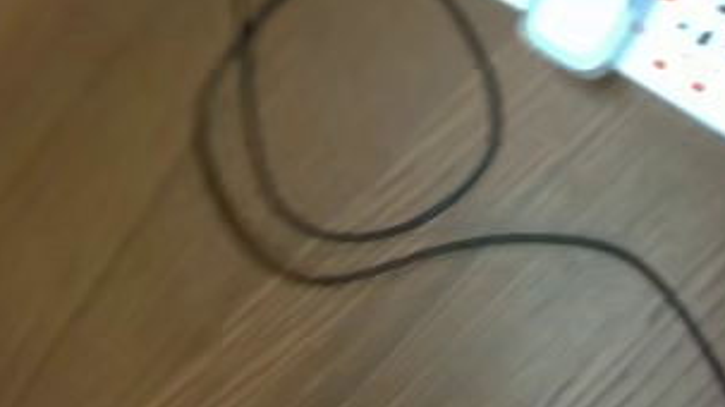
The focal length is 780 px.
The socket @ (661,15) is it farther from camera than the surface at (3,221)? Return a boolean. false
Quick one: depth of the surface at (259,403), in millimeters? 510 mm from the camera.
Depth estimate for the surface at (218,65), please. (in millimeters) Estimated at 540 mm.
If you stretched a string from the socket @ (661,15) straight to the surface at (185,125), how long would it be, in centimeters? The distance is about 31.9 cm.
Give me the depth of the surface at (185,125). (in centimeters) Looks like 54.7 cm.
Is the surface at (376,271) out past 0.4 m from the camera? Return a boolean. true
